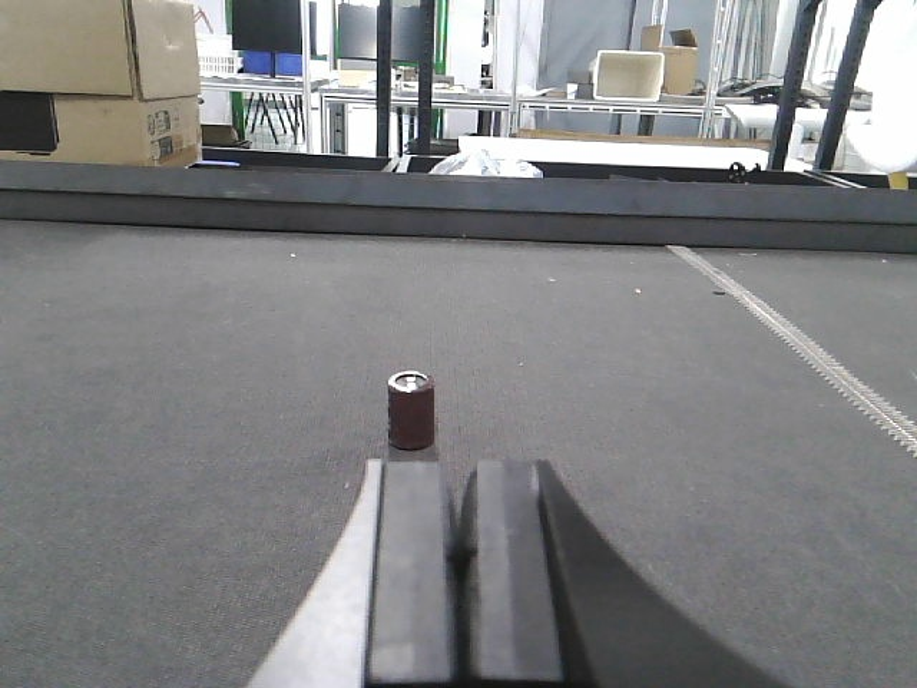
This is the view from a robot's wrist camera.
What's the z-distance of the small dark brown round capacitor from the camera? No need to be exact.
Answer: 42 centimeters
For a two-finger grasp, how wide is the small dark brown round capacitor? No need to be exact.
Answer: 3 centimeters
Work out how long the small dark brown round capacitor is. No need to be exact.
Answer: 5 centimeters
